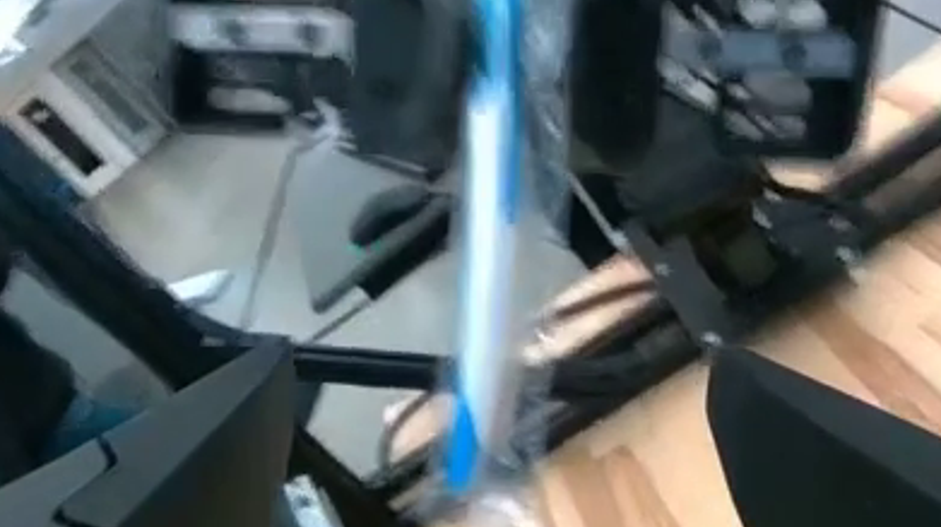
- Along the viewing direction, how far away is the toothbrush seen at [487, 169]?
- 13.1 centimetres
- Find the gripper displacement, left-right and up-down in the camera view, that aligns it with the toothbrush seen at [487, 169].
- Left 0.1 centimetres, up 2.1 centimetres
